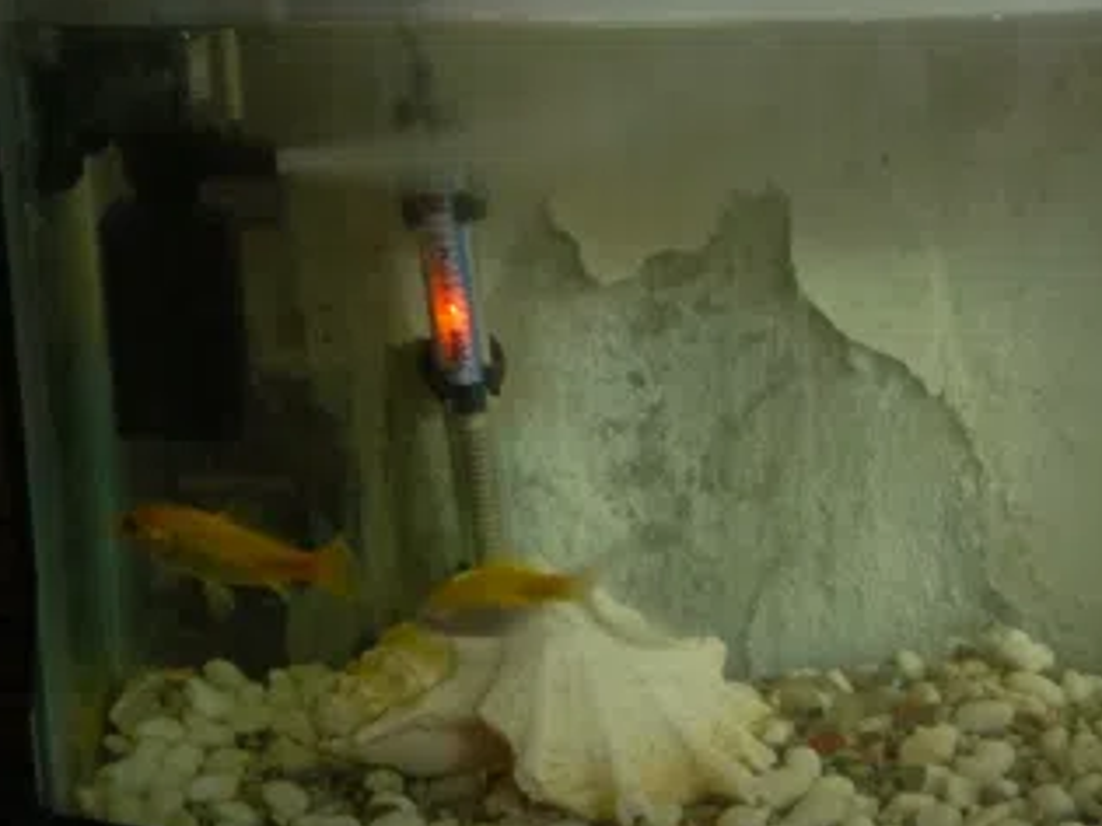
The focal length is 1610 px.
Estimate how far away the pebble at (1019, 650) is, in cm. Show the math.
Edges: (990, 632), (1049, 670)
Actual span ≈ 3.2 cm
Apparent span = √((1049 - 990)² + (670 - 632)²) = 70 px
Distance from the camera = focal length · actual span / apparent span = 1610 · 3.2 / 70 = 73.6 cm
